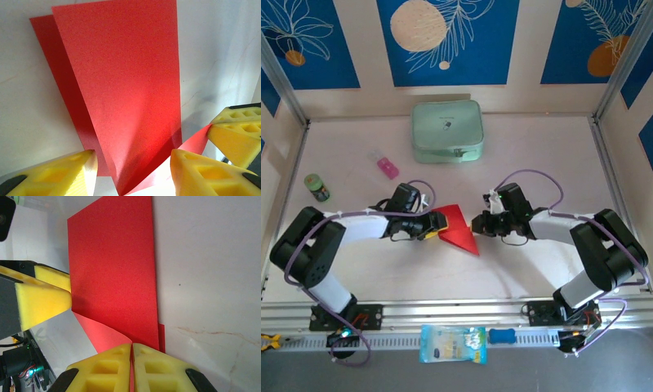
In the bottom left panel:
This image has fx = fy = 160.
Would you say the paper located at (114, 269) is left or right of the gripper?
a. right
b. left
b.
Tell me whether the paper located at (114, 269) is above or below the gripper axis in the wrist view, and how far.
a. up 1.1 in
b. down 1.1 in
a.
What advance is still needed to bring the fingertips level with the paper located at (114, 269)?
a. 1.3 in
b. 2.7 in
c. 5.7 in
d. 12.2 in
b.
